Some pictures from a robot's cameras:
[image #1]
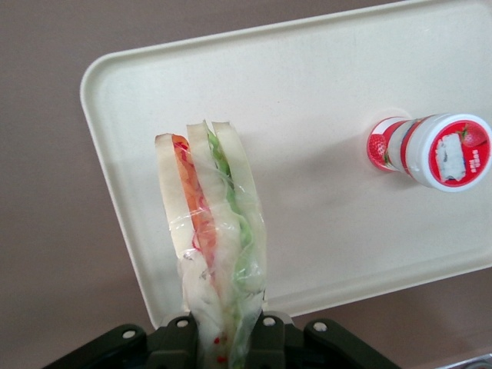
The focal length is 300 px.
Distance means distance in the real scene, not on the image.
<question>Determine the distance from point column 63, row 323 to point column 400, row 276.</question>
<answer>0.338 metres.</answer>
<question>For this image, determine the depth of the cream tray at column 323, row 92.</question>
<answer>0.261 metres.</answer>
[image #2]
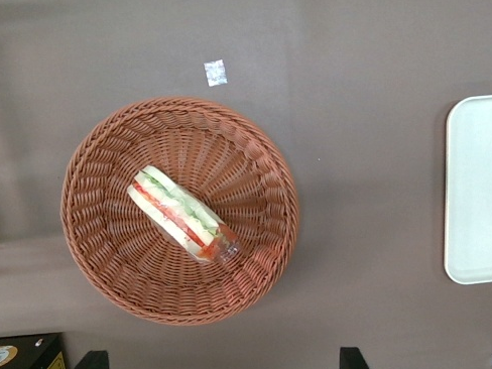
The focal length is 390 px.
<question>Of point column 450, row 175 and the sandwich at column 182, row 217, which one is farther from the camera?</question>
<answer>Point column 450, row 175.</answer>
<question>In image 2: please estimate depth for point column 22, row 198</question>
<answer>0.534 metres.</answer>
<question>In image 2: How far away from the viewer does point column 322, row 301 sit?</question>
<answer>0.563 metres.</answer>
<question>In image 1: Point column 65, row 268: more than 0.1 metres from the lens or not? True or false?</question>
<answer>True.</answer>
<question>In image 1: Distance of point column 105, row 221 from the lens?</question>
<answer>0.267 metres.</answer>
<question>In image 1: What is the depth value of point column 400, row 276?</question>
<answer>0.309 metres.</answer>
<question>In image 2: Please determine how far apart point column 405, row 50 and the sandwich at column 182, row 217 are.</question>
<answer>0.355 metres.</answer>
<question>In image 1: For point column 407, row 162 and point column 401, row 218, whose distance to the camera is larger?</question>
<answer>Point column 401, row 218.</answer>
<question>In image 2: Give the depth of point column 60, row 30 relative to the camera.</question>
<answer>0.504 metres.</answer>
